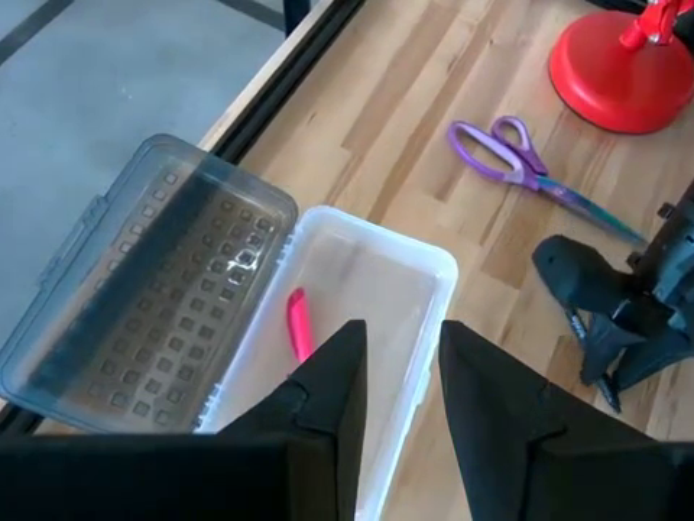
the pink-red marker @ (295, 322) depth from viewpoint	374 millimeters.
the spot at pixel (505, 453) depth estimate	69 millimeters.
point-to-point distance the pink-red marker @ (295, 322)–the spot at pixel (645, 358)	267 millimeters.
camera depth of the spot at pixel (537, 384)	72 millimeters.
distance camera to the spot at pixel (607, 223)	418 millimeters.
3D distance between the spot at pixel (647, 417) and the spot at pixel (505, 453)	372 millimeters.
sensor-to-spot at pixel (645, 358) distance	336 millimeters.
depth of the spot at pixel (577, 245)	334 millimeters.
